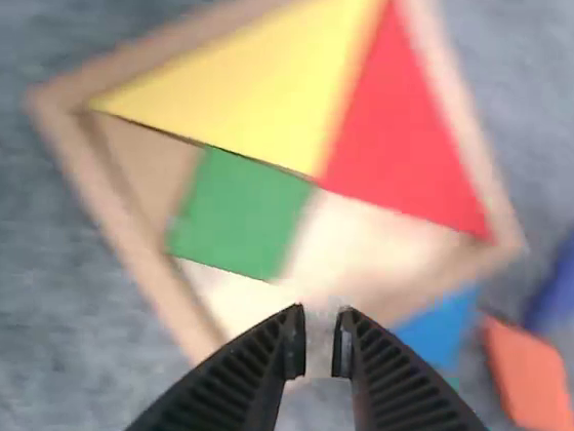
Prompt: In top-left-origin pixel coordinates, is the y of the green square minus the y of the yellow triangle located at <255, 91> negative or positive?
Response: positive

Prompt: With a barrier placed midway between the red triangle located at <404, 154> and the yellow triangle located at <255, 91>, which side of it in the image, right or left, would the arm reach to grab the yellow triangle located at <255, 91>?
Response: left

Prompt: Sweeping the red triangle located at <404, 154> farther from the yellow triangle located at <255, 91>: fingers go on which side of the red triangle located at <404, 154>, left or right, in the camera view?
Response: left

